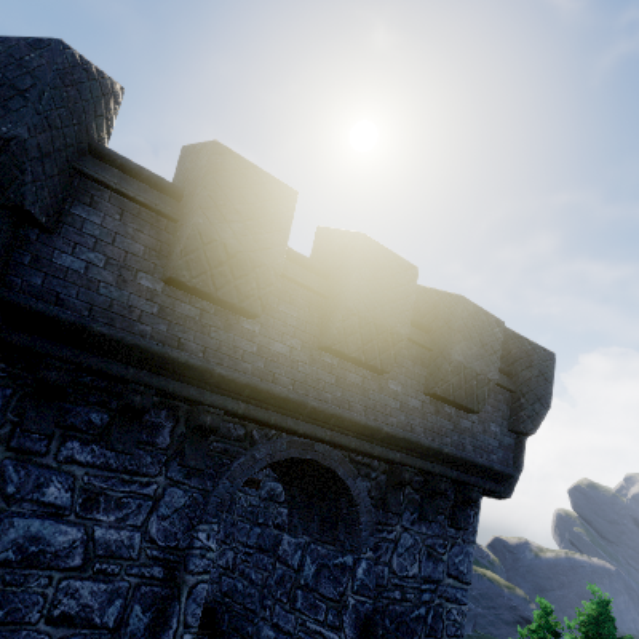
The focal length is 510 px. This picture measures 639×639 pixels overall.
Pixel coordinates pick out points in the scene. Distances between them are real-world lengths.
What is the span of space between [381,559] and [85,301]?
6498mm

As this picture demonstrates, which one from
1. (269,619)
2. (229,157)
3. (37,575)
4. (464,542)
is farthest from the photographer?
(464,542)

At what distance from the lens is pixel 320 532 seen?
9071 mm

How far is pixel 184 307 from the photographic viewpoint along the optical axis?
645 cm

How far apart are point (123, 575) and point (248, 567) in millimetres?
7818

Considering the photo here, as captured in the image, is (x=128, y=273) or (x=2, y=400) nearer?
(x=2, y=400)

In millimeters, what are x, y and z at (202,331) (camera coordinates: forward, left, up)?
(6556, 1527, -174)

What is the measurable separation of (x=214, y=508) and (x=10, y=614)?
268 cm

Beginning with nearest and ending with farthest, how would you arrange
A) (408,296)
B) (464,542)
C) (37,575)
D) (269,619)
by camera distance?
(37,575), (408,296), (269,619), (464,542)

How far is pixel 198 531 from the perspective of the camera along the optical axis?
649 centimetres

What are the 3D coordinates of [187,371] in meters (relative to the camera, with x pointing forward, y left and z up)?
(6.36, 1.68, -0.67)

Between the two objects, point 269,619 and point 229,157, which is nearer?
point 229,157

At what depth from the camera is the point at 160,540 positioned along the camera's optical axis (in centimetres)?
620

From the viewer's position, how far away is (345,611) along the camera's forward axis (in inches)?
314

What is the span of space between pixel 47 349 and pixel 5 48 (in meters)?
3.11

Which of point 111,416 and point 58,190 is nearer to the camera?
point 58,190

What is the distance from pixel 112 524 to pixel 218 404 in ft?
6.54

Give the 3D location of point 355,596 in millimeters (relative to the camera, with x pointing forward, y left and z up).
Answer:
(7982, -605, -4584)

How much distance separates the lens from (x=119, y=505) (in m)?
5.95

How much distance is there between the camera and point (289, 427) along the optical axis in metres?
7.30

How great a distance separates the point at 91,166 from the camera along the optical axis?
5936 mm

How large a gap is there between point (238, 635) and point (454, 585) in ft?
19.8

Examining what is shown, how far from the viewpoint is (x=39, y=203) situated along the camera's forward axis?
5286 millimetres
